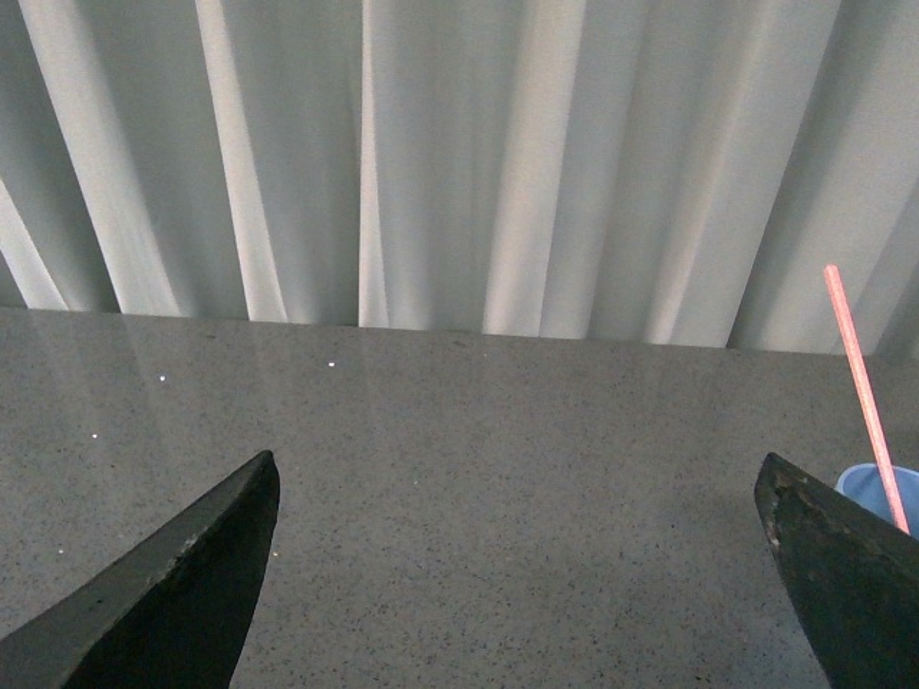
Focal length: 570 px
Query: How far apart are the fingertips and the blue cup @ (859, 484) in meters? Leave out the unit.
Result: 0.356
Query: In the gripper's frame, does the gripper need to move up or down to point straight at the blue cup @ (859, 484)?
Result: down
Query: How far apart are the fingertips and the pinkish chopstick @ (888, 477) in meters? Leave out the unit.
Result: 0.343
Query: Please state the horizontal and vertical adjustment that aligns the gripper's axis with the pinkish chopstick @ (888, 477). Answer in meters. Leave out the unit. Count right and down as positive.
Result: 0.246, 0.163
